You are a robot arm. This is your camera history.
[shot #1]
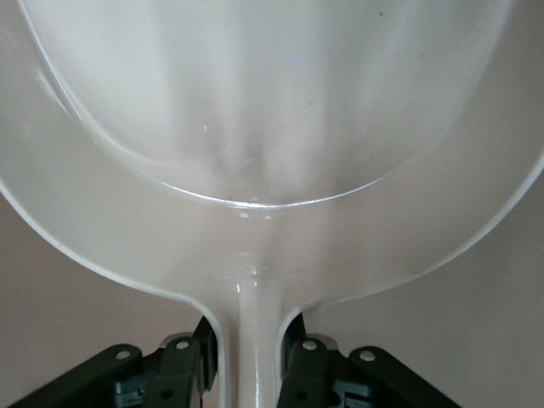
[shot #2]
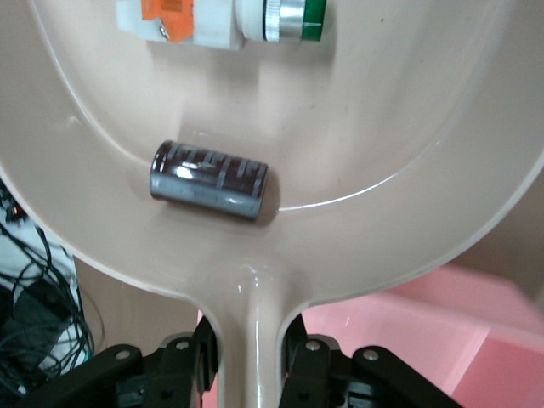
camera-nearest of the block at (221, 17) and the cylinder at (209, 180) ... the block
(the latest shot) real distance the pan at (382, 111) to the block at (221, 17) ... 3 inches
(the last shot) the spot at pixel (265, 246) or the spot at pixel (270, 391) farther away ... the spot at pixel (265, 246)
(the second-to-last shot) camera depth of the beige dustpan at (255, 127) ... 6 inches
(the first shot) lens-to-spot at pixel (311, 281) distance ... 5 inches
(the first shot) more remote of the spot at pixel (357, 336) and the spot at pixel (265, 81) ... the spot at pixel (357, 336)
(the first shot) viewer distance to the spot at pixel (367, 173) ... 6 inches
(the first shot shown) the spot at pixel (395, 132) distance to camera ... 6 inches
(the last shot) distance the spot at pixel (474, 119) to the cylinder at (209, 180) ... 4 inches
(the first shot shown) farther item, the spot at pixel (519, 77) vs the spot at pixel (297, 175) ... the spot at pixel (297, 175)
